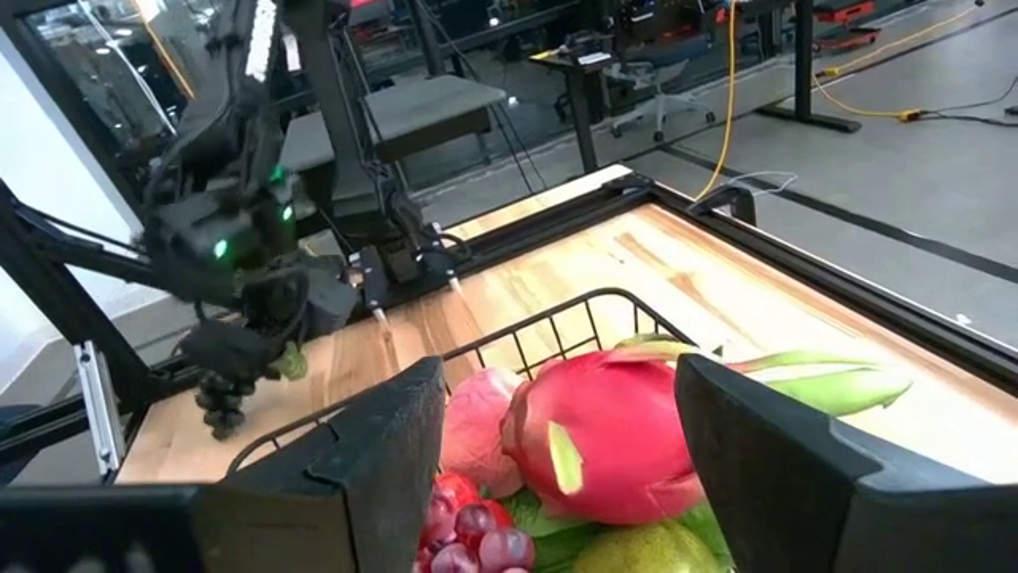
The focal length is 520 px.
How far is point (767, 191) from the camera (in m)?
2.472
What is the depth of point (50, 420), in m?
0.651
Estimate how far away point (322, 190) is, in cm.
99.7
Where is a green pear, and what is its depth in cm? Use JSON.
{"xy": [659, 548], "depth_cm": 25.4}
